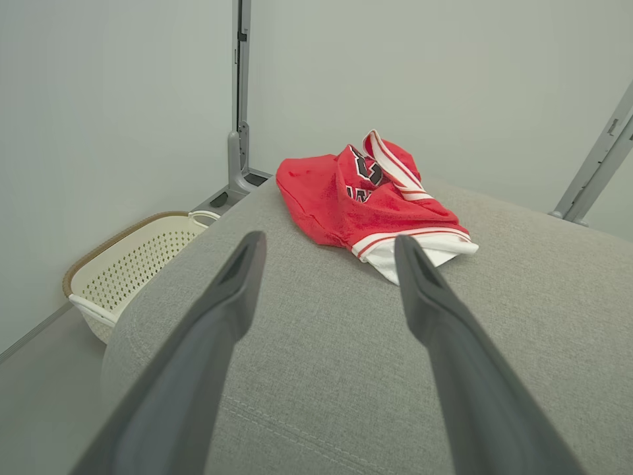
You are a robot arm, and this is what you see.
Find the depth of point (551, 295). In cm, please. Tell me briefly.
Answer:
The range from the camera to point (551, 295) is 35.6cm.
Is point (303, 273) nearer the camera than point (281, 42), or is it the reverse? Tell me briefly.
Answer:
Comparing how far point (303, 273) and point (281, 42) are from the camera, the nearer is point (303, 273).
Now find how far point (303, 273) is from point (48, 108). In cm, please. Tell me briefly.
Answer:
A straight line from point (48, 108) to point (303, 273) would be 44.3cm long.
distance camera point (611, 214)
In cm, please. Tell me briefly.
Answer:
The distance from the camera to point (611, 214) is 82.1cm.
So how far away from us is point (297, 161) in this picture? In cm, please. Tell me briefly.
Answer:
The camera sees point (297, 161) at a depth of 47.2cm.
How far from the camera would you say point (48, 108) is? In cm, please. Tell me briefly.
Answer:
Point (48, 108) has a depth from the camera of 44.2cm.
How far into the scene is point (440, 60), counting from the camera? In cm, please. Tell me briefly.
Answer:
The distance between the lens and point (440, 60) is 77.7cm.
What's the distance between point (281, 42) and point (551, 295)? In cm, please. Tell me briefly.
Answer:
In the real scene, point (281, 42) and point (551, 295) are separated by 88.4cm, point to point.
